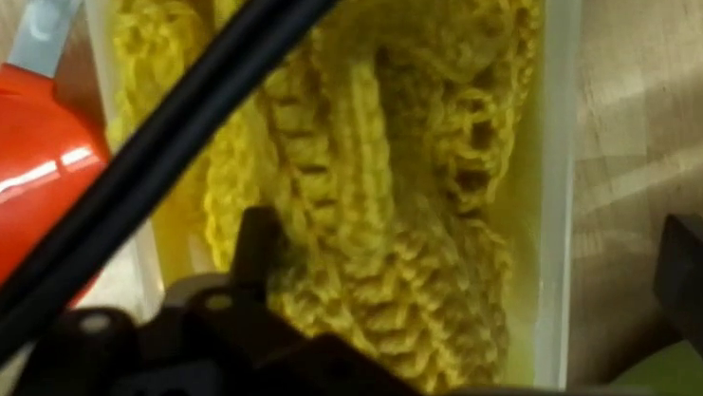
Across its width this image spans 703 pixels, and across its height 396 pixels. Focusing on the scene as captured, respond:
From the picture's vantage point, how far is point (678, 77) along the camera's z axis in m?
0.25

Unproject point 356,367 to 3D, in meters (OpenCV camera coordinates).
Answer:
(0.001, 0.022, 0.093)

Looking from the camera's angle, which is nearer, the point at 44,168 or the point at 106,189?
the point at 106,189

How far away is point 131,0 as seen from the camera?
0.15 meters

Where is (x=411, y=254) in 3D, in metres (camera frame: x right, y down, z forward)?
(0.013, 0.012, 0.154)

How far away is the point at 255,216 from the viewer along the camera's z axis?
0.15 m

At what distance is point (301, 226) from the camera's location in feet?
0.48

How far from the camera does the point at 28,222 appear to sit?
231 millimetres

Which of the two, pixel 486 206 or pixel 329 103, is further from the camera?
pixel 486 206

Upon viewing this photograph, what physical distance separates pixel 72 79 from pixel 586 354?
8.60 inches

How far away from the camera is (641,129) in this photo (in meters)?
0.25

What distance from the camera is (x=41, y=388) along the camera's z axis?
0.309 feet

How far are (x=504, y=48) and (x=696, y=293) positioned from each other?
68mm

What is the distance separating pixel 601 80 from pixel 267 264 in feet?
0.53

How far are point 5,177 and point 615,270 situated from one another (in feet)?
0.73

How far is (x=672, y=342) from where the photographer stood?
0.940 feet

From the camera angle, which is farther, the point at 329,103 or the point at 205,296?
the point at 329,103

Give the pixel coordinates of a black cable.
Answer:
[210, 98]
